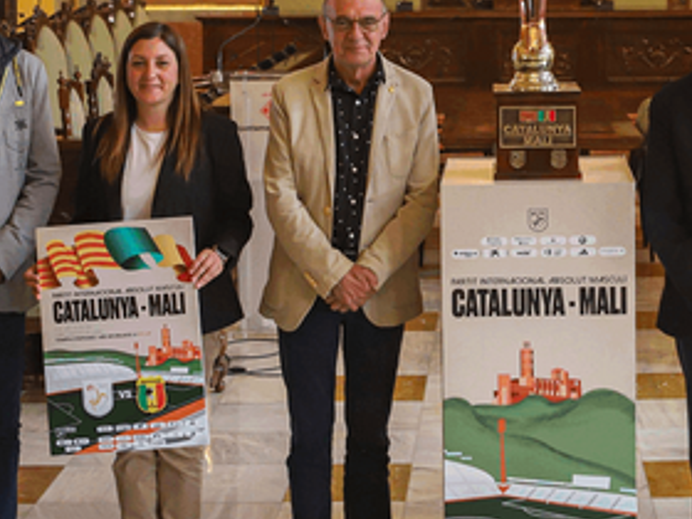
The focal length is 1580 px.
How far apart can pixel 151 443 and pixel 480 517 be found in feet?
2.39

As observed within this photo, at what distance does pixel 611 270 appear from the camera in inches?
129

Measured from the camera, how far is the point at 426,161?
3.49 metres

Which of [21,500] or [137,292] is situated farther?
[21,500]

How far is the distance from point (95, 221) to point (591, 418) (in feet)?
3.85

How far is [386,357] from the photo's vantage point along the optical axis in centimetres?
349

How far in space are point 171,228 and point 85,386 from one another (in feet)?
1.29

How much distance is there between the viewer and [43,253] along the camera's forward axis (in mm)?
3458

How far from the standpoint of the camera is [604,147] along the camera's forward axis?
25.1ft

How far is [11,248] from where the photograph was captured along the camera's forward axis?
3.48m

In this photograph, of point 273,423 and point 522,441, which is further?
point 273,423

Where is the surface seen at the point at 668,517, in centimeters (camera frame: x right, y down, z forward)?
(85, 68, 409)

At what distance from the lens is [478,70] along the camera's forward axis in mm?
10295

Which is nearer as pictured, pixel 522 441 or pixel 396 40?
pixel 522 441

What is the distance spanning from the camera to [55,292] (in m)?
3.46

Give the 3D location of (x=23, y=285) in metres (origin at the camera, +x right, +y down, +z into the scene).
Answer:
(-0.70, 0.06, 3.54)

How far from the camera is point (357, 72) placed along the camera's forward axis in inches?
135

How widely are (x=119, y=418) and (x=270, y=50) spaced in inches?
291

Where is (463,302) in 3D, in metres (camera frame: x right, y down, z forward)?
(0.25, 0.09, 3.32)

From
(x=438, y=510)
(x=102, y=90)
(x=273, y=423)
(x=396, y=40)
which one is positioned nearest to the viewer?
(x=438, y=510)

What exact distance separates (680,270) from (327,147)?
809 millimetres

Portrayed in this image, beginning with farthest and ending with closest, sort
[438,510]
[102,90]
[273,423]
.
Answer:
[102,90] → [273,423] → [438,510]

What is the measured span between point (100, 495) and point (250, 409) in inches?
39.1
